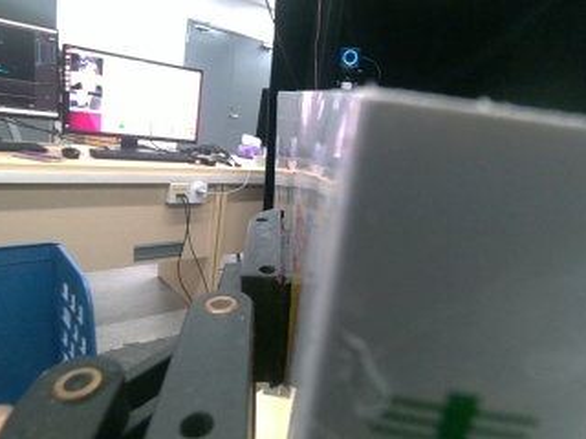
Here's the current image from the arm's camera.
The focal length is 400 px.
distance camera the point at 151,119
About 184.8 cm from the camera.
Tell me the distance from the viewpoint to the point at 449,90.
It's roughly 131.1 cm from the lens.
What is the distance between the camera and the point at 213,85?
Its depth is about 528.2 cm.
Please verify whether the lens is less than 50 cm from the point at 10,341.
yes
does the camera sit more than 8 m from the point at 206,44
no
